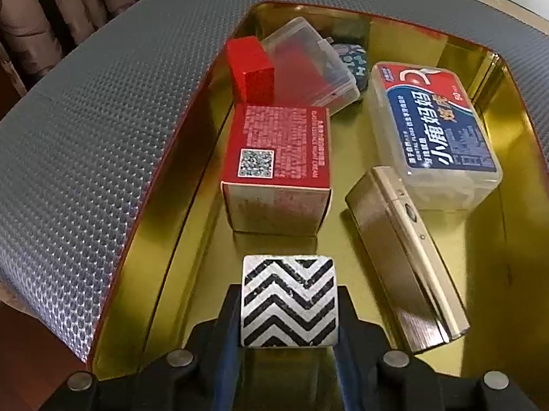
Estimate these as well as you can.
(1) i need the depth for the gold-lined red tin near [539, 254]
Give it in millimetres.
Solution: Approx. 125 mm.
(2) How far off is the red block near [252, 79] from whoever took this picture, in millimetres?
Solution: Approx. 136 mm.
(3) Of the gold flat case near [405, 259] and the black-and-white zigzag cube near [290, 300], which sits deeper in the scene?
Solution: The gold flat case.
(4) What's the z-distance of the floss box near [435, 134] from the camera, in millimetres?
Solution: Approx. 152 mm.
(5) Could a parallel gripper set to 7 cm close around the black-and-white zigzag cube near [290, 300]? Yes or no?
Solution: Yes.
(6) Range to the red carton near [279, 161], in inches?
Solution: Approx. 5.0 in.
